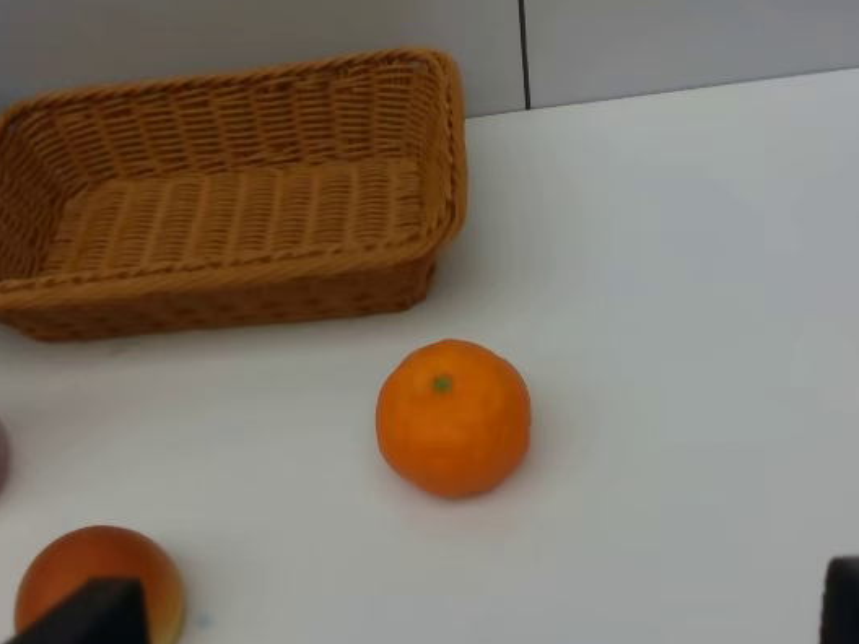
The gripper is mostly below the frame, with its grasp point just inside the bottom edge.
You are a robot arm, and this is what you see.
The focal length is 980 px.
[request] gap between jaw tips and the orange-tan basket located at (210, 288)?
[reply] About 15.8 inches
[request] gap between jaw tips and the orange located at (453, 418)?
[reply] About 12.0 inches
